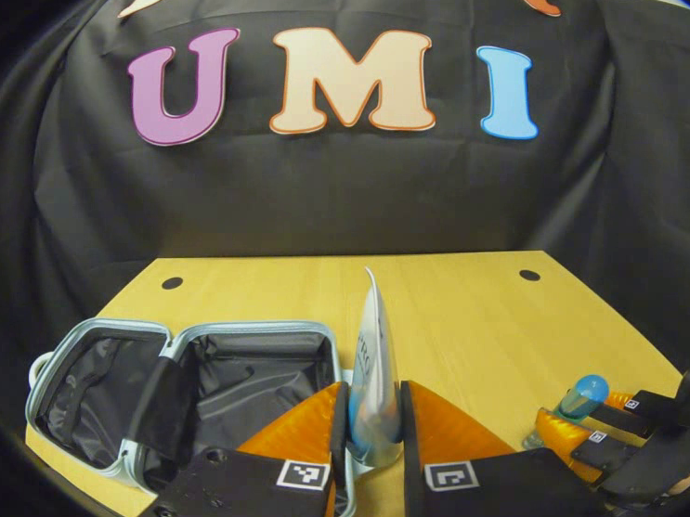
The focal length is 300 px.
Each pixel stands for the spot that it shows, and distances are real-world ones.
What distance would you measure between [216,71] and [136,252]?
1.973 ft

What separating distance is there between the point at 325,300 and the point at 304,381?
0.22 m

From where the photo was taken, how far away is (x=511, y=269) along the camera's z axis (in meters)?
0.65

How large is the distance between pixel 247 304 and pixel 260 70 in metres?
0.56

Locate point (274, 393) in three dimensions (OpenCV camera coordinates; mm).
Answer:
(-100, 204, 356)

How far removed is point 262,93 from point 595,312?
884 millimetres

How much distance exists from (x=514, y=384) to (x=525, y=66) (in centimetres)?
80.6

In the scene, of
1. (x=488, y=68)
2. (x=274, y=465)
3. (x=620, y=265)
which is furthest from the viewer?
(x=620, y=265)

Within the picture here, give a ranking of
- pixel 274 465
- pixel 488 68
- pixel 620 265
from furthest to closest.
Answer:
pixel 620 265 → pixel 488 68 → pixel 274 465

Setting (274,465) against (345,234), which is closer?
(274,465)

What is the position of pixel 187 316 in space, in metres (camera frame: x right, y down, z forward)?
(-0.316, 0.129, 0.522)

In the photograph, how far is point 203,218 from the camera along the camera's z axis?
68.7 centimetres

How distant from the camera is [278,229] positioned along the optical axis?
0.71 meters

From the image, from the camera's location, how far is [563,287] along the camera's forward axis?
1.810ft

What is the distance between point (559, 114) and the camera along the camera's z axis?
0.56 metres

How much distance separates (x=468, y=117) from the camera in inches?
22.52

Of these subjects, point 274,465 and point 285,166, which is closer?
point 274,465

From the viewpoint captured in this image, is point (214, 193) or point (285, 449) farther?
point (214, 193)

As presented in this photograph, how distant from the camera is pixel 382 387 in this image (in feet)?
0.31

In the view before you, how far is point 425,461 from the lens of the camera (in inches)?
2.65

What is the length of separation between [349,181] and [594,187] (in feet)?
2.32

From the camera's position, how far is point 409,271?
0.67 metres

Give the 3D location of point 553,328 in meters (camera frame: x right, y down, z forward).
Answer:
(0.379, 0.148, 0.434)
